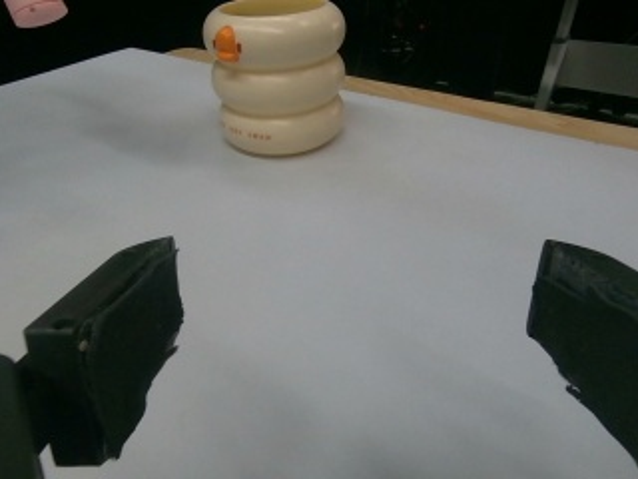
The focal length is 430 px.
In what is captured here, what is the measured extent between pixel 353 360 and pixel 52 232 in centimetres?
20.6

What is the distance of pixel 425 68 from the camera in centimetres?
198.6

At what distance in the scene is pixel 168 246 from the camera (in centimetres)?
8.4

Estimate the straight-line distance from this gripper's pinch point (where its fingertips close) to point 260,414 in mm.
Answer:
88

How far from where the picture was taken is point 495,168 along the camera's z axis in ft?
1.02

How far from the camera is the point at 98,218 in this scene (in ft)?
0.91

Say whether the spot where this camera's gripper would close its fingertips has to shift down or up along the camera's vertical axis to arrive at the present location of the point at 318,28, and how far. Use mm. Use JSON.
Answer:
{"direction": "up", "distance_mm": 146}

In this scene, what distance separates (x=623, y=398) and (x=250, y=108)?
0.28 m

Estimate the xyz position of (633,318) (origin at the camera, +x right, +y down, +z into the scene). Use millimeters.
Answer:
(48, 12, 67)

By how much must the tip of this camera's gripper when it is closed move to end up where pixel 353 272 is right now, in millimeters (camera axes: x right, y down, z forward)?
(12, 11, 117)

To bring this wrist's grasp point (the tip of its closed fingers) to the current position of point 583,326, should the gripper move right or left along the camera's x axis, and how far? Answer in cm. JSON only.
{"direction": "right", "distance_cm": 4.0}

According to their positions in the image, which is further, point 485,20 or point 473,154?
point 485,20

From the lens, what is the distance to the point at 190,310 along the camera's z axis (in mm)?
212

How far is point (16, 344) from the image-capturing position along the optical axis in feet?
0.65

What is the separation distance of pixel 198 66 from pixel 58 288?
387mm

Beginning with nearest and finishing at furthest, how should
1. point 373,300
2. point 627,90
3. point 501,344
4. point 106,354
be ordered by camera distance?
point 106,354 → point 501,344 → point 373,300 → point 627,90

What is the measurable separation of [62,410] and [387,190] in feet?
0.83

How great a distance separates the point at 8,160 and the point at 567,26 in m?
1.60

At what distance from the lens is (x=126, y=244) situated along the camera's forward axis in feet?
0.84

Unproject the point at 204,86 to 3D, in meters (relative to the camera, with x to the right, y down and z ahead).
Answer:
(-0.126, -0.168, 0.472)

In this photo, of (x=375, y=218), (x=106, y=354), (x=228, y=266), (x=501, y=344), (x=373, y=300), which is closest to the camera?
(x=106, y=354)

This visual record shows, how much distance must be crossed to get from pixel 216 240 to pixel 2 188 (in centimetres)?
18.5

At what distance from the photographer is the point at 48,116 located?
421mm

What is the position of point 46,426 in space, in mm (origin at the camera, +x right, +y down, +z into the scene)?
(-40, 27, 62)

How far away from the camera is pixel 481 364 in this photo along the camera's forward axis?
0.601ft

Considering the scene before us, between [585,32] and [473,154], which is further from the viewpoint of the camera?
[585,32]

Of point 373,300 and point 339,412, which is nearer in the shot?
point 339,412
